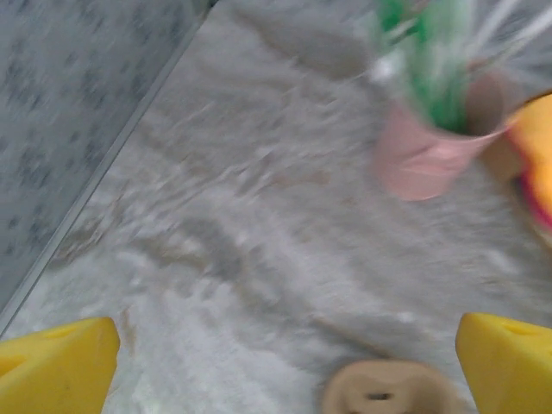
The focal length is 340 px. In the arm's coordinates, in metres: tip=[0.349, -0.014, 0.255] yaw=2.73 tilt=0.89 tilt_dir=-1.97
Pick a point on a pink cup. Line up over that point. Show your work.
Pink cup: at (420, 159)
Going straight down, the gripper lands at: (287, 357)
Gap right in the image ≈ 0.116 m
Gap up in the image ≈ 0.155 m
Image right, in the arm's axes = (cos(yaw), sin(yaw)) = (cos(2.73), sin(2.73)) = (-0.916, 0.400)
Image up, in the arm's axes = (-sin(yaw), cos(yaw)) = (-0.400, -0.916)
Move = gap right × image right + gap up × image up = 0.116 × (-0.916, 0.400) + 0.155 × (-0.400, -0.916) = (-0.168, -0.096) m
Target = tip + move = (0.349, -0.014) + (-0.168, -0.096) = (0.181, -0.110) m
Length of the move = √((-0.168)² + (-0.096)²) = 0.193 m
Lined up already (within 0.02 m)? 0.193 ≥ 0.02, so no
